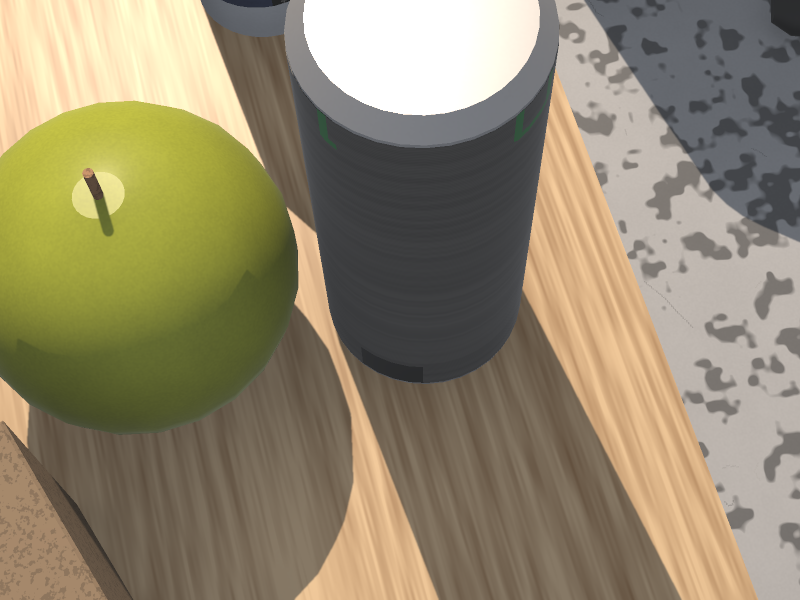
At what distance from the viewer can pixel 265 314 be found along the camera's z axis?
12.81 inches

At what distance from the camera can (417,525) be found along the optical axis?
35.5 centimetres

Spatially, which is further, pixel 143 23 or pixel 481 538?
pixel 143 23

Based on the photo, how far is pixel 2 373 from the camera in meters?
0.33

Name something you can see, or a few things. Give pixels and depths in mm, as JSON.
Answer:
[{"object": "can", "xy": [422, 169], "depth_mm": 259}]

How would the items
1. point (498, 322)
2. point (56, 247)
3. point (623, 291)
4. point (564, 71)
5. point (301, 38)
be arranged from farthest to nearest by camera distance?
point (564, 71), point (623, 291), point (498, 322), point (56, 247), point (301, 38)

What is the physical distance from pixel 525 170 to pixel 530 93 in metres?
0.03

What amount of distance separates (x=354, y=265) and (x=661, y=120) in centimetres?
13.6

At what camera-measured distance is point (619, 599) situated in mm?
346

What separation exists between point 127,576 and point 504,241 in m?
0.14

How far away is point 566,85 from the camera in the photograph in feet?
1.34

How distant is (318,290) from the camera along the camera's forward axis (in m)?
0.38

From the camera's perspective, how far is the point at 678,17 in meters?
0.42

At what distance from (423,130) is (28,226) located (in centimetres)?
10.7

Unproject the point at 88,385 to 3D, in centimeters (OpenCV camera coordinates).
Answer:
(-7.2, 2.0, 31.3)

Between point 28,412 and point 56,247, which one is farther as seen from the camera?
point 28,412

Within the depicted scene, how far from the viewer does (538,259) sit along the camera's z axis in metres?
0.39

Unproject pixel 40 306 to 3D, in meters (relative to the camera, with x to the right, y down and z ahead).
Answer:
(-0.081, 0.001, 0.306)
